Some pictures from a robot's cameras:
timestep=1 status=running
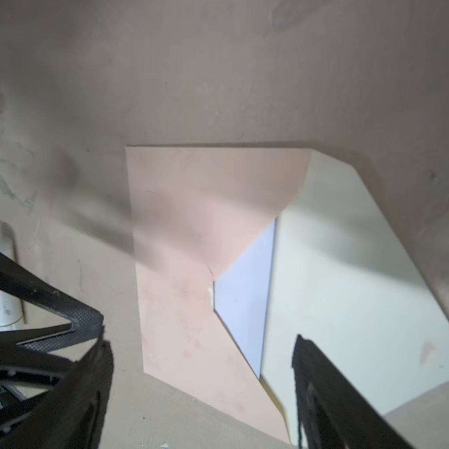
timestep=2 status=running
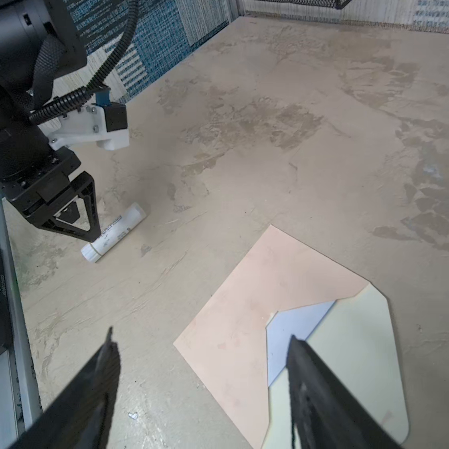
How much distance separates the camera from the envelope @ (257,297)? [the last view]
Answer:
Maybe 0.274 m.
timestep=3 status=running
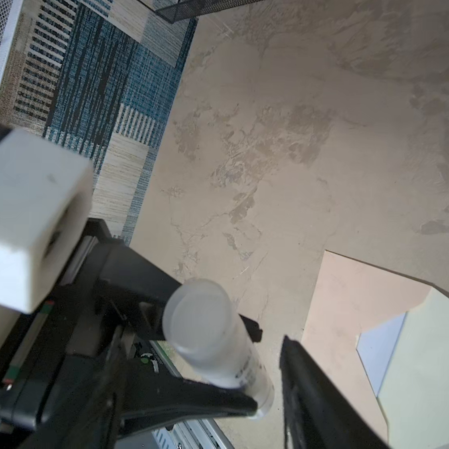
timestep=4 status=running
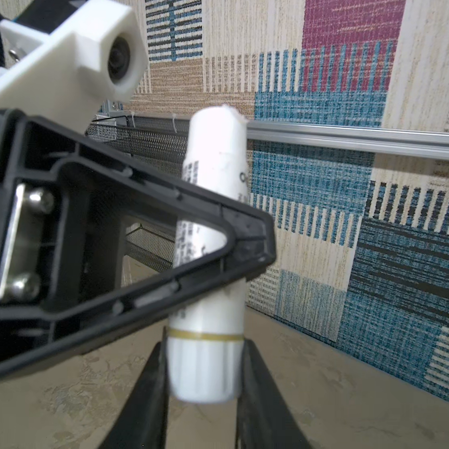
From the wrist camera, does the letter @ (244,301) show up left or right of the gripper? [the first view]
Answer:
right
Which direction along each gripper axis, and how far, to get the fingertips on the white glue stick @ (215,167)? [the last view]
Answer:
Travel 0.005 m right, 0.056 m up and 0.027 m forward.
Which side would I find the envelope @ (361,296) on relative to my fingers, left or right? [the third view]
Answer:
From what I can see, right.
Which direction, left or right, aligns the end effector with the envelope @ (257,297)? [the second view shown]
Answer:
My answer: right.
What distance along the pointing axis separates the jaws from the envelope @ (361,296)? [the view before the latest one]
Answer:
That'd be 0.172 m.
